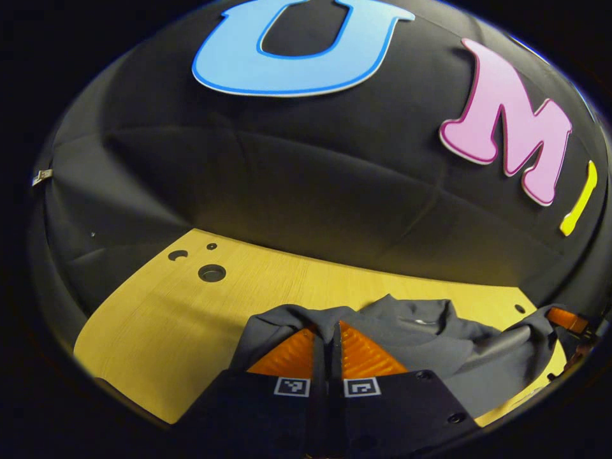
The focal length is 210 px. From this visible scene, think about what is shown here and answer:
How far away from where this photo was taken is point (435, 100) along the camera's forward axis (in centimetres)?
18.4

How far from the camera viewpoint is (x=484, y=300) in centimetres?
35.3

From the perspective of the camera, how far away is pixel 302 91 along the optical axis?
0.212 meters

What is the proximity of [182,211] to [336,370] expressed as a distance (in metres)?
0.474

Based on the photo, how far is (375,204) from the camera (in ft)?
1.017

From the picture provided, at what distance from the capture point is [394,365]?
0.239 feet

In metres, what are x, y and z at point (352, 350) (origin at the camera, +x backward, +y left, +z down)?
(-0.094, -0.024, 0.078)

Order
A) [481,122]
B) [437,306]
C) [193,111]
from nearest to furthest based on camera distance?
1. [481,122]
2. [193,111]
3. [437,306]

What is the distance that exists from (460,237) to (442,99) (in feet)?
0.951

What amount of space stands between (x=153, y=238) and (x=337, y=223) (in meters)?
0.479

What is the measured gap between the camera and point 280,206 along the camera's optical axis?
35.3 cm

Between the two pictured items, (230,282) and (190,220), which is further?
(190,220)

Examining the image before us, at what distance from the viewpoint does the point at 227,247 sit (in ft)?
1.423

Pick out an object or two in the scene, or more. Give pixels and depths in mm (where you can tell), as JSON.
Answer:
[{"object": "collar", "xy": [415, 312], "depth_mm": 307}, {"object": "wooden table", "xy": [176, 319], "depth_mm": 235}, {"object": "grey collared garment", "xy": [431, 331]}]

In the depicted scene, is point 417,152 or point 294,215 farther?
point 294,215

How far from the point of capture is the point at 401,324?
10.85 inches

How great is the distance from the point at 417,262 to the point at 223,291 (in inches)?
15.28

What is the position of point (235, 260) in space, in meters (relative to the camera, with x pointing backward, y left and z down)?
(-0.399, 0.146, 0.071)
